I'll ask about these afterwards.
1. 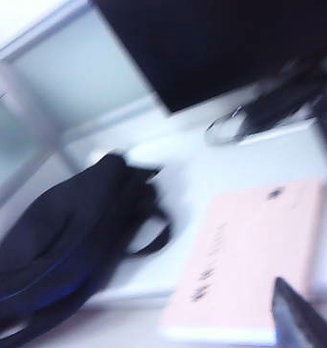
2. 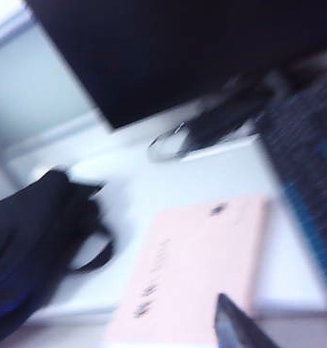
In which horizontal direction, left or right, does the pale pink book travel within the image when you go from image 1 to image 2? Left.
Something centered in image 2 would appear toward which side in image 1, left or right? Right.
